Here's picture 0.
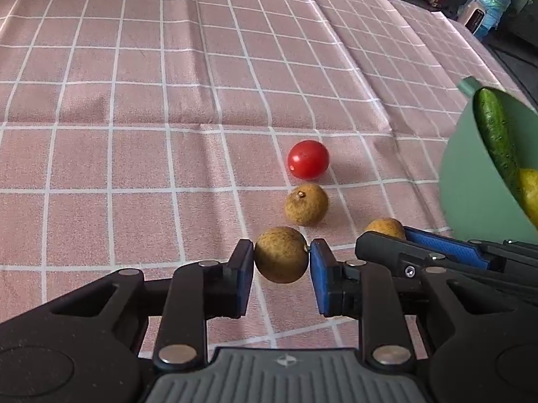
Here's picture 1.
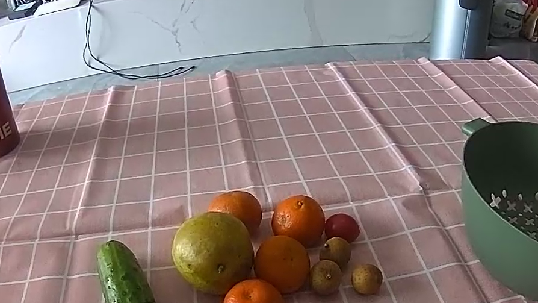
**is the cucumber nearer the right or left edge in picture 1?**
left

